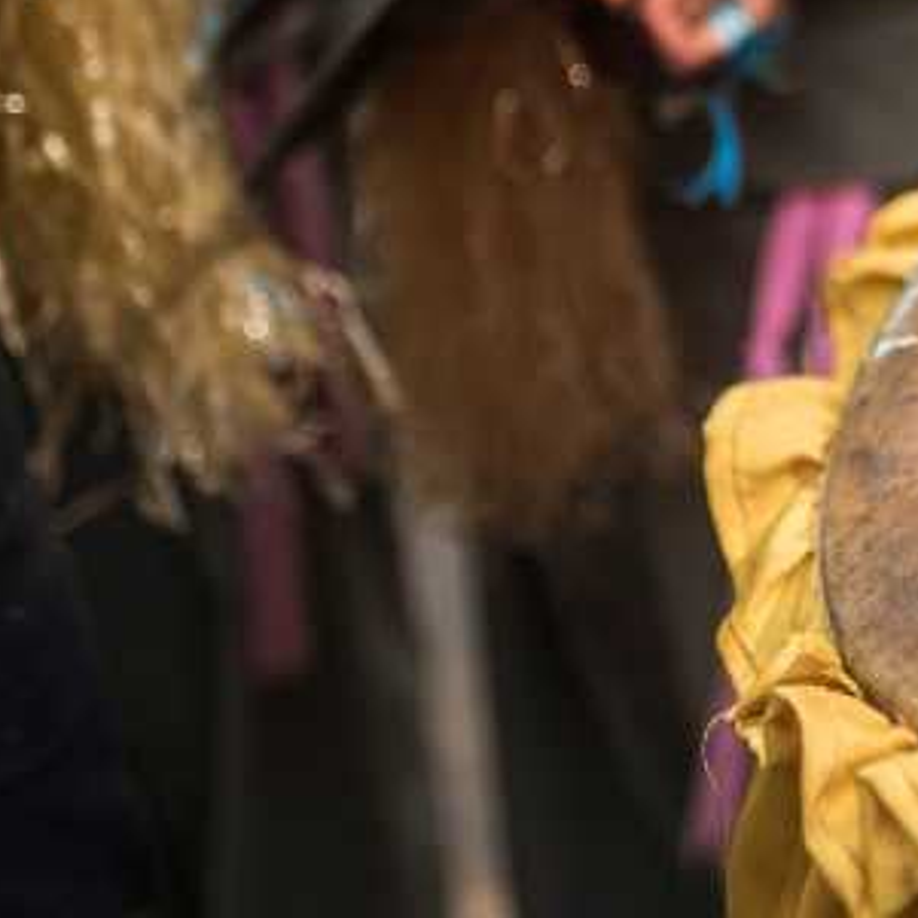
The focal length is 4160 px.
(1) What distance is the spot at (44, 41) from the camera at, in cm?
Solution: ~149.5 cm
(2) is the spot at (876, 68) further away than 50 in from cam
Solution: yep
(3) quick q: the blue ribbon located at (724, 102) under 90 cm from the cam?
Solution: nope
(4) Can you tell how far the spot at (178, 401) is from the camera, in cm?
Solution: ~162.3 cm
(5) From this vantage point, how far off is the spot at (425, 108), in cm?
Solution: ~176.5 cm
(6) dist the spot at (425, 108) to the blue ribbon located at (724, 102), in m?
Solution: ~0.147 m
